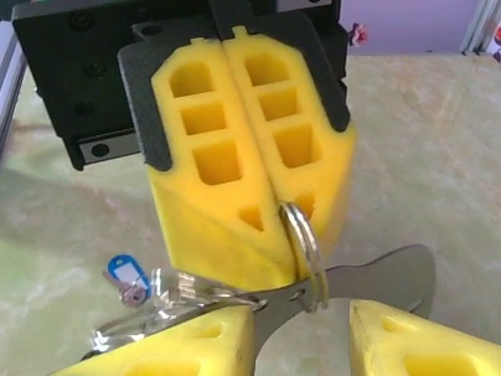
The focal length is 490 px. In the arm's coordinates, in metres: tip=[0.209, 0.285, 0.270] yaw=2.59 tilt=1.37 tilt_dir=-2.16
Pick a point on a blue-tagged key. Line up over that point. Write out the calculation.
Blue-tagged key: pixel (125, 273)
Where the gripper would land: below the picture
Gap right in the picture ~ -0.096 m
Gap up in the picture ~ 0.192 m
Picture right, in the arm's axes = (cos(yaw), sin(yaw)) = (cos(2.59), sin(2.59)) = (-0.852, 0.524)
Picture up, in the arm's axes = (-sin(yaw), cos(yaw)) = (-0.524, -0.852)
Move = gap right * picture right + gap up * picture up = -0.096 * (-0.852, 0.524) + 0.192 * (-0.524, -0.852) = (-0.019, -0.214) m
New position = tip + move = (0.209, 0.285) + (-0.019, -0.214) = (0.190, 0.071) m
Length of the move = sqrt((-0.019)**2 + (-0.214)**2) = 0.215 m
Lined up before moving (within 0.02 m)? 0.215 >= 0.02, so no
